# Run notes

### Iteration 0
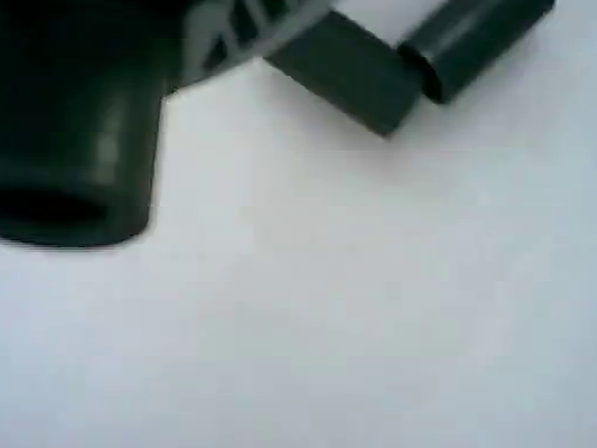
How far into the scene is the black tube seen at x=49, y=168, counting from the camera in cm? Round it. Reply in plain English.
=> 6 cm or so.
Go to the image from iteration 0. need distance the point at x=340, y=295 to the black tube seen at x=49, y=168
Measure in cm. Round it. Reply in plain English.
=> Around 24 cm, point to point.

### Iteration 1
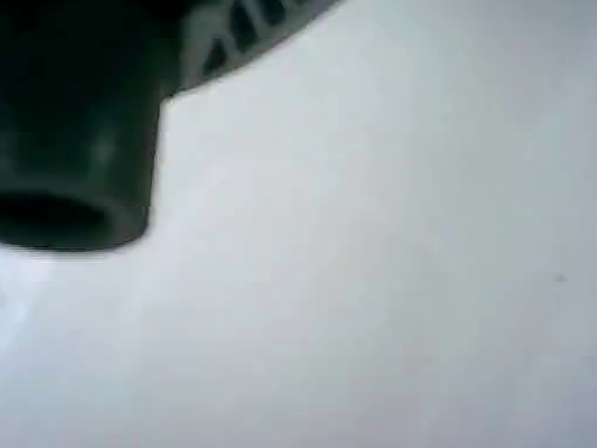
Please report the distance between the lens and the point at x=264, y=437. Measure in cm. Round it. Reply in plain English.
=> About 23 cm.
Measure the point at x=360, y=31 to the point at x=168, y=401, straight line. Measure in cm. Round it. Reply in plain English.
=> Straight line: 17 cm.
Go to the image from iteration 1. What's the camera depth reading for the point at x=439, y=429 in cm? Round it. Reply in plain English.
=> I'd estimate 24 cm.
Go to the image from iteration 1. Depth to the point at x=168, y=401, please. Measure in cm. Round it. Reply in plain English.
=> 22 cm.

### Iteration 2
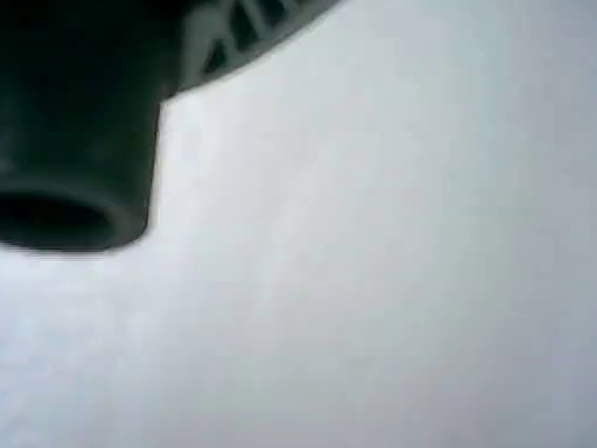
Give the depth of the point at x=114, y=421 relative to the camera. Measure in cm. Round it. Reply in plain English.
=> Its depth is about 21 cm.
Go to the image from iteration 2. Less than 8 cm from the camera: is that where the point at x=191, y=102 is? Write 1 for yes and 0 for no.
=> 0
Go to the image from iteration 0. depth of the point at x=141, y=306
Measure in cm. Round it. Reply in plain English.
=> I'd say 28 cm.
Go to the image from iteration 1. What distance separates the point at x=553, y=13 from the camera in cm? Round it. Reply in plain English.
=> Looks like 22 cm.
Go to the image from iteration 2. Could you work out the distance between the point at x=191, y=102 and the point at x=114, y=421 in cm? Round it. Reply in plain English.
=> About 13 cm, straight-line.
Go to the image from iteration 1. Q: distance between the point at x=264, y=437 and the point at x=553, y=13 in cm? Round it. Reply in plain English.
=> Around 21 cm, point to point.
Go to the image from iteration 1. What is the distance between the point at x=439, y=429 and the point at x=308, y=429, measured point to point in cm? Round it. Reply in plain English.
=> I'd say 6 cm.
